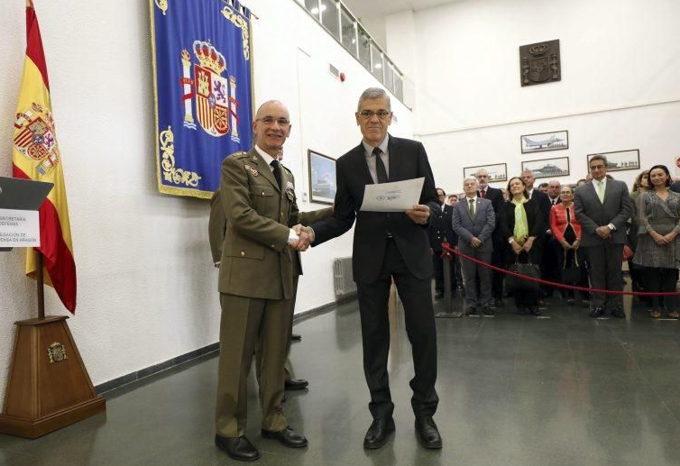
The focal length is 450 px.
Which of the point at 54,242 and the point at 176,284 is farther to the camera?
the point at 176,284

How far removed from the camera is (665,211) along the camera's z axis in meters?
4.50

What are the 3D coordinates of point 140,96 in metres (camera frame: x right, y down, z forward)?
(-1.51, -1.03, 3.44)

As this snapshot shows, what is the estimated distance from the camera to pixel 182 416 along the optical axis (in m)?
2.52

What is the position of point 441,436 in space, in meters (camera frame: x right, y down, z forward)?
(0.47, 0.95, 2.11)

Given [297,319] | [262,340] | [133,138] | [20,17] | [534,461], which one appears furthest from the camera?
[297,319]

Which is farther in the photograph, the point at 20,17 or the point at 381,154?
the point at 20,17

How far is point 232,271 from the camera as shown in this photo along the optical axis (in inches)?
80.1

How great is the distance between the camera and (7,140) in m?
2.55

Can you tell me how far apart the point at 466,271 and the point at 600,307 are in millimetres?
1414

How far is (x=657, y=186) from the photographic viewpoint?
461 cm

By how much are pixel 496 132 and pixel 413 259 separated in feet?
32.4

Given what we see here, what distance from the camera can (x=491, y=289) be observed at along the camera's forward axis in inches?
210

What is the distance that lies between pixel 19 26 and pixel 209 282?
7.40ft

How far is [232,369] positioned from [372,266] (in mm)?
780

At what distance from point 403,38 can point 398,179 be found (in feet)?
35.6

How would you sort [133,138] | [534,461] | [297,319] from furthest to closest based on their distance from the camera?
[297,319]
[133,138]
[534,461]

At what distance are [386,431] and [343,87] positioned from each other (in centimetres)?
622

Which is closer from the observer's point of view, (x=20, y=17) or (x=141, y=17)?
(x=20, y=17)

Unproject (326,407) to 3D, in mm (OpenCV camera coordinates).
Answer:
(-79, 991, 2558)

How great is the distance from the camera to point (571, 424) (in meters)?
2.18

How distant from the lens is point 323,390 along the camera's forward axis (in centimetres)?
285

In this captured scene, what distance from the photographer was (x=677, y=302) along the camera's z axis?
15.2 feet
